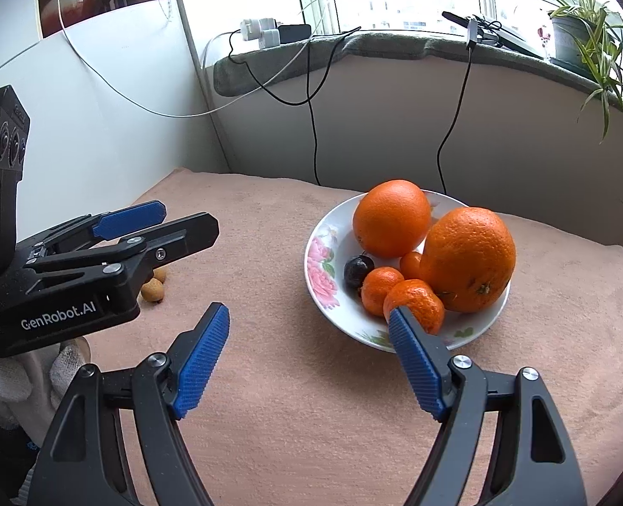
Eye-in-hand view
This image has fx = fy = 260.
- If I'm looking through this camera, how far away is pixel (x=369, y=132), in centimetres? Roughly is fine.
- ~39 cm
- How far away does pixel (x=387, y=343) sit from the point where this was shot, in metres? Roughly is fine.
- ~0.16 m
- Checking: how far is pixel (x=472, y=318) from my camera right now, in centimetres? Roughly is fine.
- ~16 cm
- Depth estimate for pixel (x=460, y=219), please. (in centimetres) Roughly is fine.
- ~15 cm
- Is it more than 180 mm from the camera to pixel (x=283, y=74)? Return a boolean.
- true
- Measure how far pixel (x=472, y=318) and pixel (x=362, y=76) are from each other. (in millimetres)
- ~361 mm
